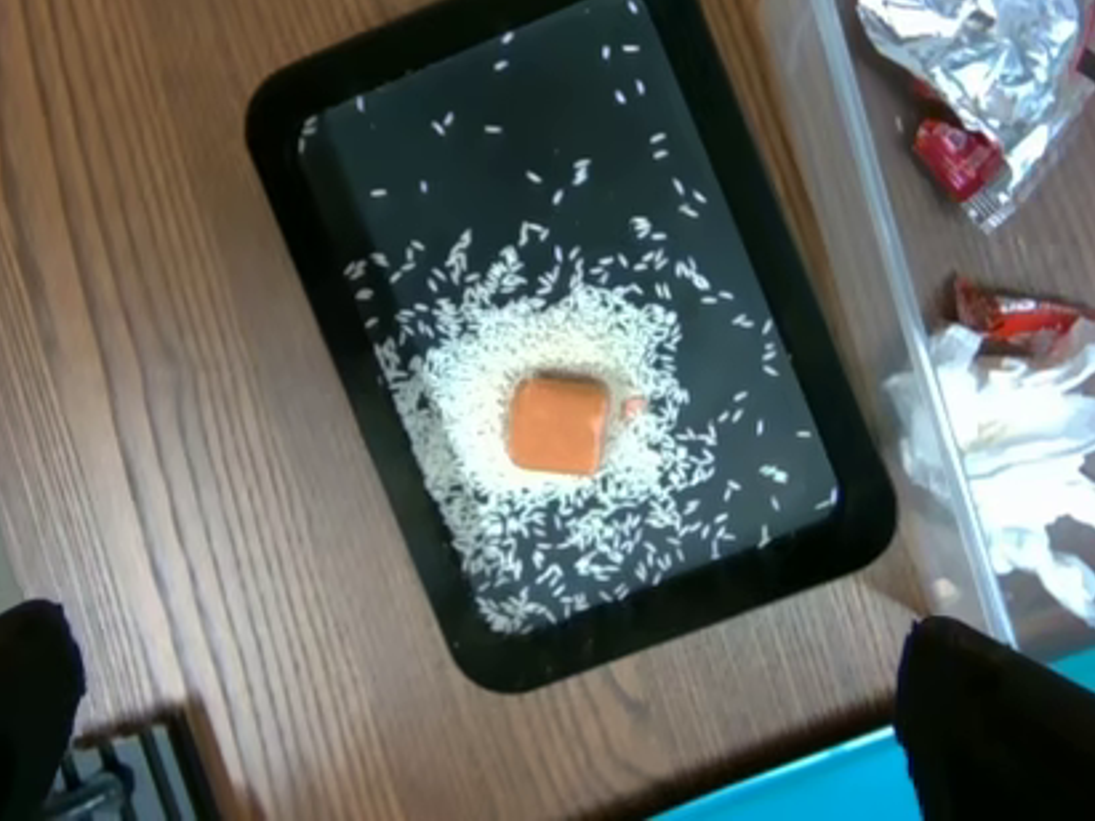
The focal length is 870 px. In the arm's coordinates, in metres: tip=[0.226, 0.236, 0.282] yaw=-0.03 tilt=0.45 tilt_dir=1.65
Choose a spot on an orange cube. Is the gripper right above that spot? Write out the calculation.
Orange cube: pixel (560, 406)
Going straight down, the gripper lands at: (518, 417)
Gap right in the image ≈ 0.017 m
Gap up in the image ≈ 0.005 m
Image right, in the arm's axes = (cos(yaw), sin(yaw)) = (cos(-0.03), sin(-0.03)) = (1.000, -0.030)
Image up, in the arm's axes = (-sin(yaw), cos(yaw)) = (0.030, 1.000)
Move = gap right × image right + gap up × image up = 0.017 × (1.000, -0.030) + 0.005 × (0.030, 1.000) = (0.017, 0.004) m
New position = tip + move = (0.226, 0.236) + (0.017, 0.004) = (0.243, 0.240) m
Distance to move = √(0.017² + 0.004²) = 0.017 m
Lined up (within 0.02 m)? 0.017 < 0.02, so yes
